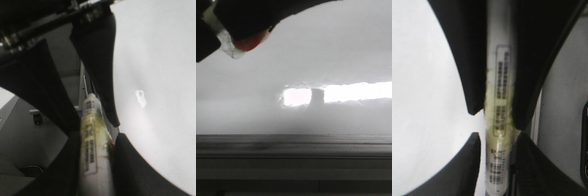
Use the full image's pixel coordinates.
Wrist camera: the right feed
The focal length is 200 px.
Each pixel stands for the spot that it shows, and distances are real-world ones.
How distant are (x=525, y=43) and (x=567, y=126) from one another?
98.8cm

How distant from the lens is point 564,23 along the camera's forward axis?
68 mm

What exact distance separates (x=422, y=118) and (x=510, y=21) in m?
0.174

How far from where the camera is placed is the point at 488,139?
109 mm

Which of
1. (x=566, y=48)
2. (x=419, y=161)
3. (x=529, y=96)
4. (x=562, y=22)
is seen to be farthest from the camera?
(x=566, y=48)

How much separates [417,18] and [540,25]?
203mm

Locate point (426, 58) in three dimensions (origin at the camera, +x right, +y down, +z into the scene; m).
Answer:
(-0.072, -0.044, 0.232)

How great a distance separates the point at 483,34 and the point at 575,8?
37mm

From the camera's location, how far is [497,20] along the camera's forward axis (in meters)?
0.078

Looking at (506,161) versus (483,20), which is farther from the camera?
(506,161)

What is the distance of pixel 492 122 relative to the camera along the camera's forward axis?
103 millimetres

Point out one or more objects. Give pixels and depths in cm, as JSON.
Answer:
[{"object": "white marker", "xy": [499, 81], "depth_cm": 9.1}]

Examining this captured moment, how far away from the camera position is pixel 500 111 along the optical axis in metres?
0.098

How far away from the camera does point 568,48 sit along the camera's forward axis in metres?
1.045

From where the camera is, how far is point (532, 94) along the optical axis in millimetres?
91

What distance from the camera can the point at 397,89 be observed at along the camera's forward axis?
8.61 inches

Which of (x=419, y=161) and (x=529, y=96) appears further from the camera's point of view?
(x=419, y=161)

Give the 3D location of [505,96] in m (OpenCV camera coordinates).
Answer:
(0.007, 0.000, 0.094)
